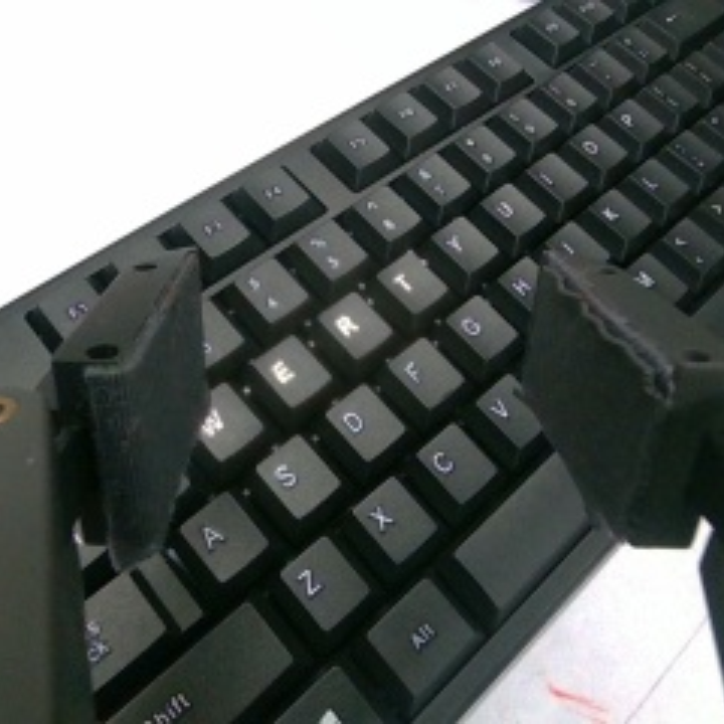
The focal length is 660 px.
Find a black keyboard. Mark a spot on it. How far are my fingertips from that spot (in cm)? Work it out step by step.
Where the fingertips would meet: at (351, 333), depth ≈ 10.8 cm
Black keyboard: at (387, 544), depth ≈ 13.0 cm
Ahead = object depth − fingertip depth = 13.0 − 10.8 = 2.2 cm
Right of the fingertips ≈ 0.8 cm
Down from the fingertips ≈ 4.1 cm
Total distance = √(ahead² + right² + down²) = √(2.2² + 0.8² + 4.1²) = 4.7 cm
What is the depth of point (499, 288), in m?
0.160
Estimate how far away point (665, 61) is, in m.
0.208
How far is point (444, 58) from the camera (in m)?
0.199
